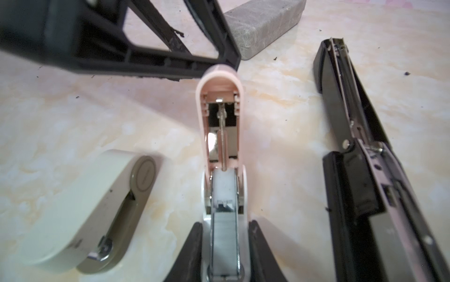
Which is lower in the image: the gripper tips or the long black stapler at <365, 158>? the gripper tips
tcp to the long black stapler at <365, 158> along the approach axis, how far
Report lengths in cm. 1.6 cm
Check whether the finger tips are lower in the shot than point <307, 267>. no
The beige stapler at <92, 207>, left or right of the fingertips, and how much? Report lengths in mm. left by 62 mm
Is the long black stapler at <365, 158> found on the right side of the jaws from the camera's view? yes
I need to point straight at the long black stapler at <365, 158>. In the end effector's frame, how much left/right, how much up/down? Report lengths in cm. right by 8.5 cm, up by 3.7 cm
